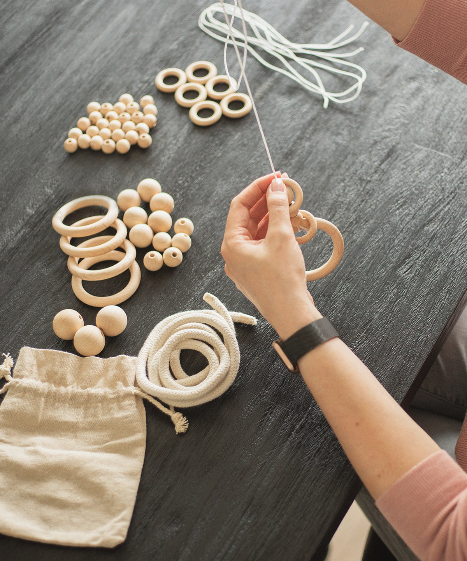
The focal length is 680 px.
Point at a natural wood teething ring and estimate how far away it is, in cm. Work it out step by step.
Position in the image: (113, 297)
Edges: (73, 291), (141, 271)
Size in the image = √((141 − 73)² + (291 − 271)²) = 71 px
Real size ≈ 7.9 cm
Distance from the camera = focal length × real size / size in the image = 680 × 7.9 / 71 = 75.7 cm
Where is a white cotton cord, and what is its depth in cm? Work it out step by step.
Position in the image: (194, 337)
Edges: (153, 404), (229, 312)
Size in the image = √((229 − 153)² + (404 − 312)²) = 119 px
Real size ≈ 12.1 cm
Distance from the camera = focal length × real size / size in the image = 680 × 12.1 / 119 = 69.1 cm
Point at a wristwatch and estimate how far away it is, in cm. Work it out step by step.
Position in the image: (304, 341)
Edges: (280, 357), (330, 323)
Size in the image = √((330 − 280)² + (357 − 323)²) = 60 px
Real size ≈ 5.5 cm
Distance from the camera = focal length × real size / size in the image = 680 × 5.5 / 60 = 62.3 cm
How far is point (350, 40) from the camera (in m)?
1.02
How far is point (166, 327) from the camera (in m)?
0.71
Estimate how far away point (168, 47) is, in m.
1.04
